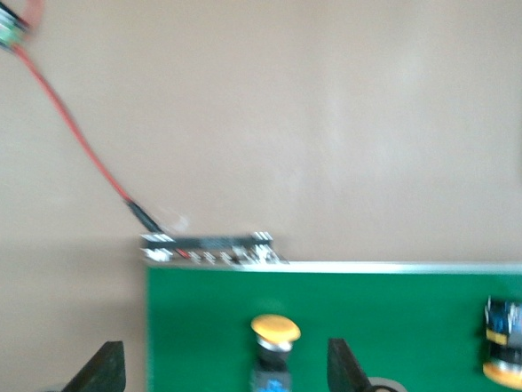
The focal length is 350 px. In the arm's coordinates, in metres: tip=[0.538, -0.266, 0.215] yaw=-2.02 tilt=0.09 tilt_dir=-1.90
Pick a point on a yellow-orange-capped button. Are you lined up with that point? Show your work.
Yellow-orange-capped button: pixel (277, 329)
Spot straight below the gripper: (223, 272)
Error right in the picture: about 0.048 m
Error up in the picture: about -0.051 m
Picture right, in the arm's axes = (cos(yaw), sin(yaw)) = (cos(-2.02), sin(-2.02)) = (-0.434, -0.901)
Picture up, in the arm's axes = (-sin(yaw), cos(yaw)) = (0.901, -0.434)
Move = error right * picture right + error up * picture up = 0.048 * (-0.434, -0.901) + (-0.051) * (0.901, -0.434) = (-0.067, -0.021) m
New position = tip + move = (0.538, -0.266) + (-0.067, -0.021) = (0.471, -0.287) m
Length of the move = sqrt((-0.067)^2 + (-0.021)^2) = 0.070 m
Lined up (within 0.02 m)? 0.070 >= 0.02, so no
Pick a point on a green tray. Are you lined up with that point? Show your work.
Green tray: pixel (409, 319)
Spot straight below the gripper: (223, 272)
Error right in the picture: about 0.182 m
Error up in the picture: about -0.055 m
Picture right, in the arm's axes = (cos(yaw), sin(yaw)) = (cos(-2.02), sin(-2.02)) = (-0.434, -0.901)
Picture up, in the arm's axes = (-sin(yaw), cos(yaw)) = (0.901, -0.434)
Move = error right * picture right + error up * picture up = 0.182 * (-0.434, -0.901) + (-0.055) * (0.901, -0.434) = (-0.129, -0.140) m
New position = tip + move = (0.538, -0.266) + (-0.129, -0.140) = (0.409, -0.406) m
Length of the move = sqrt((-0.129)^2 + (-0.140)^2) = 0.190 m
Lined up (within 0.02 m)? 0.190 >= 0.02, so no
